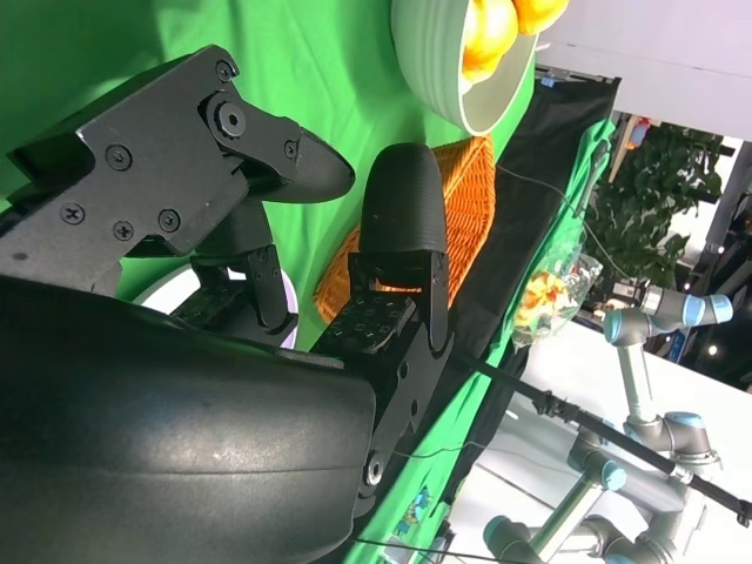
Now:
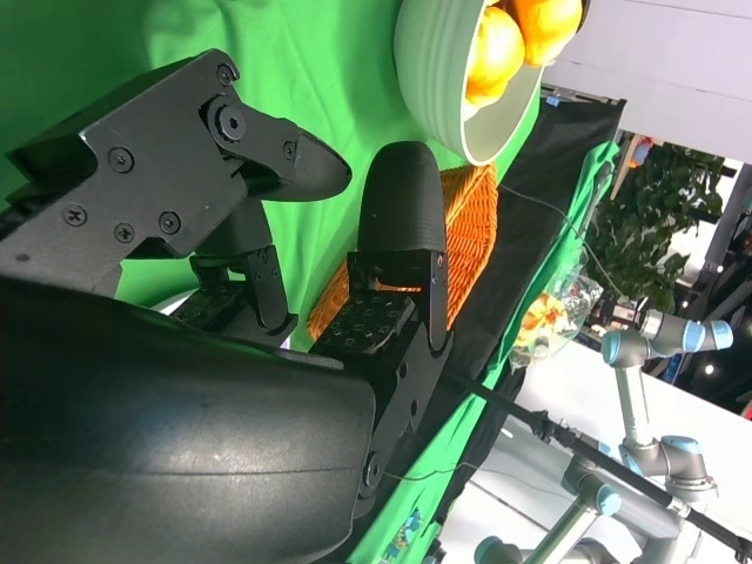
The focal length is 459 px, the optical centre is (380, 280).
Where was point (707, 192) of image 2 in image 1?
[706, 172]
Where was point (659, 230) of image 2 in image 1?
[659, 212]
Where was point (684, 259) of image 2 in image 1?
[684, 239]
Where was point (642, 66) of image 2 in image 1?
[637, 46]
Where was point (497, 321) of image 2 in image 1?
[498, 301]
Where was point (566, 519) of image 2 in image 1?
[572, 496]
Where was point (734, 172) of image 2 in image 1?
[733, 150]
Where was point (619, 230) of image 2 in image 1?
[619, 213]
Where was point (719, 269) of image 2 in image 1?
[720, 250]
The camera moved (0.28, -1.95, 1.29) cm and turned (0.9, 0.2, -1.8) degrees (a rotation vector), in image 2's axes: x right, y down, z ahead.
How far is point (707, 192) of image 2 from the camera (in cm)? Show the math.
Match in image 1: (706, 172)
Lens distortion: small
Without the rotation = (706, 172) rotated by (-0.9, -0.2, 1.8) degrees = (706, 190)
Shift in y = 190 - 192 = -2 px, too small to triangulate
Depth ~ 375.0 cm
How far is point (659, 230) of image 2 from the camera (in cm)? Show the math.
Match in image 1: (659, 212)
Lens distortion: small
Without the rotation = (659, 212) rotated by (-0.9, -0.2, 1.8) degrees = (658, 228)
Shift in y = 228 - 230 = -2 px, too small to triangulate
Depth ~ 366.3 cm
